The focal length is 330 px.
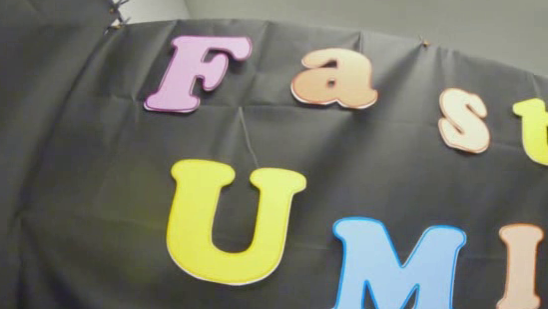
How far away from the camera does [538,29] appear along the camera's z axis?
1.56 m

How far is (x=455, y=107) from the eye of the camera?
90.6 centimetres

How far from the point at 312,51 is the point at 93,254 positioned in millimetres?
952

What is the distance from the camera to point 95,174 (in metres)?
0.81

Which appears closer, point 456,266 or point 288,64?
point 456,266

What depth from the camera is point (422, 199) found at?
2.507 ft

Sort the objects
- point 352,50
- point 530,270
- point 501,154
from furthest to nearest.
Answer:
1. point 352,50
2. point 501,154
3. point 530,270

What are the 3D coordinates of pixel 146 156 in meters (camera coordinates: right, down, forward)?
(-0.356, -0.005, 0.839)

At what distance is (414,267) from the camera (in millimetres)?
689

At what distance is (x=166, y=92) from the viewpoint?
945 mm

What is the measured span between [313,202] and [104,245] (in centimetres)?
56.4

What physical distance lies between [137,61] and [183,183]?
0.56 metres

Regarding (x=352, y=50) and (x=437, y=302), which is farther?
(x=352, y=50)

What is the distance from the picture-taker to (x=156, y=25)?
1105 mm

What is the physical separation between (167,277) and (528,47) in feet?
8.89

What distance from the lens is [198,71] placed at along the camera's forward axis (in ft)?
3.22

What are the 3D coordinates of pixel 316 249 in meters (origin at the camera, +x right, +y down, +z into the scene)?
(0.099, 0.258, 0.731)

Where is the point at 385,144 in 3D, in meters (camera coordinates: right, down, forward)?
(0.305, -0.037, 0.842)

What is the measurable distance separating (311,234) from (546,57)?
2.47m

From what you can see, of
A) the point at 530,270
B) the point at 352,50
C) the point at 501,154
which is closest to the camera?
the point at 530,270

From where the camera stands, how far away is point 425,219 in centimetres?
73.9

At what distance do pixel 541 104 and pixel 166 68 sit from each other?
139.1cm

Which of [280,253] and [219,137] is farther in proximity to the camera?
[219,137]
